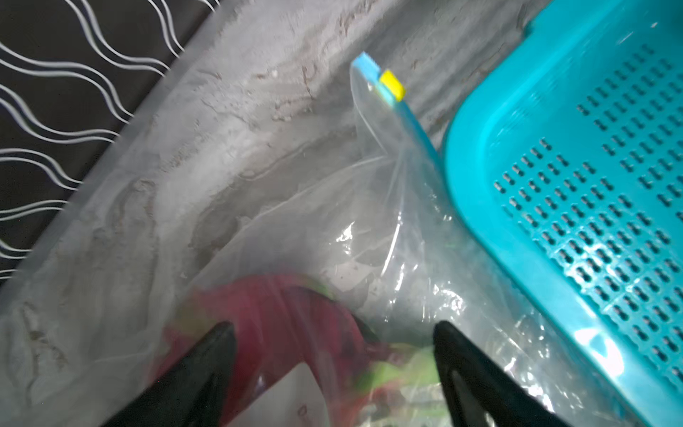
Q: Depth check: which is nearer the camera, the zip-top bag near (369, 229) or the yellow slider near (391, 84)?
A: The nearer one is the yellow slider.
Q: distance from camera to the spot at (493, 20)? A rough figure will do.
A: The spot at (493, 20) sits about 19 cm away.
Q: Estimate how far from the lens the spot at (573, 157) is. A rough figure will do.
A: Roughly 17 cm from the viewpoint.
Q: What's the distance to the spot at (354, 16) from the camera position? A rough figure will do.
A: That's 21 cm.
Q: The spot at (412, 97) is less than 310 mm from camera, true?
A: Yes
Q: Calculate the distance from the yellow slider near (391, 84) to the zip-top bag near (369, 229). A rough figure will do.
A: ~10 cm
